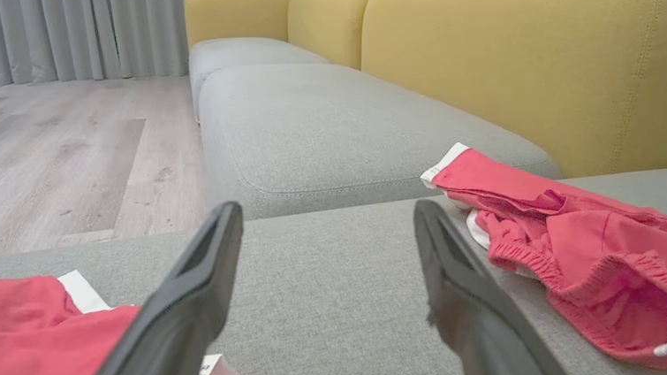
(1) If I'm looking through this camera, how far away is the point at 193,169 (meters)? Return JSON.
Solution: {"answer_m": 1.530}
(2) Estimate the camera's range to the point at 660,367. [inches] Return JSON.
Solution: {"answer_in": 9.4}
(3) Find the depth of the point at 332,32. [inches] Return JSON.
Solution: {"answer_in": 72.6}
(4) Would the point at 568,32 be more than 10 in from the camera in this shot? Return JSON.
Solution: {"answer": true}
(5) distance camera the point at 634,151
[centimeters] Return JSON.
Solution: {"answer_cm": 69.6}
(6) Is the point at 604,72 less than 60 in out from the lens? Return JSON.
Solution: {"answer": true}
